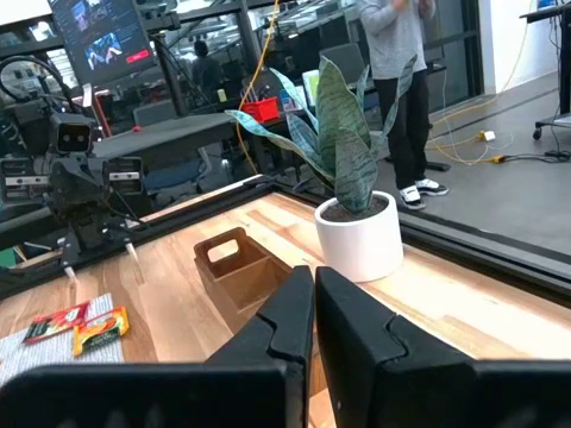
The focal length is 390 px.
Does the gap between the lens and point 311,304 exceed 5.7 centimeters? yes
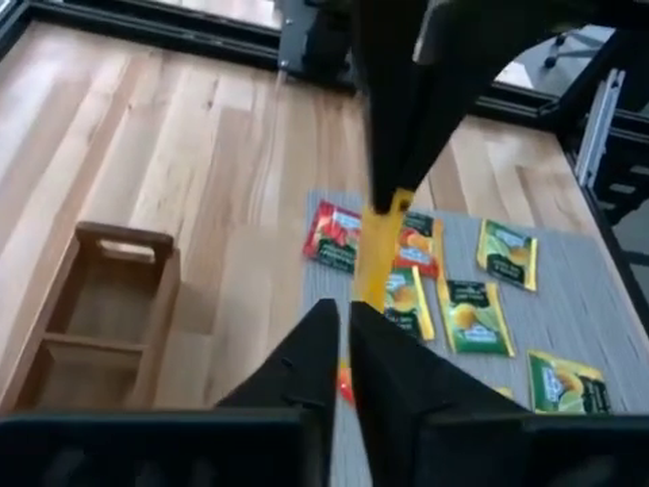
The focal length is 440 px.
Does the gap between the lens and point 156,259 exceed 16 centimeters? yes
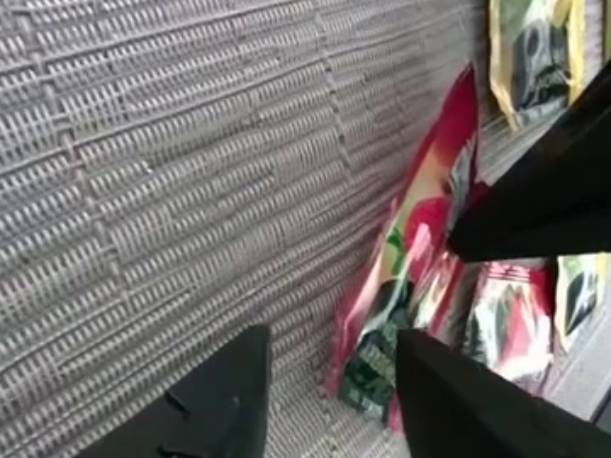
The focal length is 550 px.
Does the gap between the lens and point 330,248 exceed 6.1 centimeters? yes
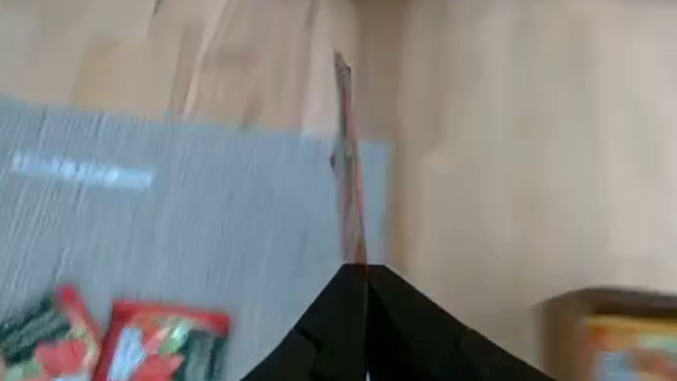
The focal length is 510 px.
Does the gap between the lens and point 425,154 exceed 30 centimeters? yes
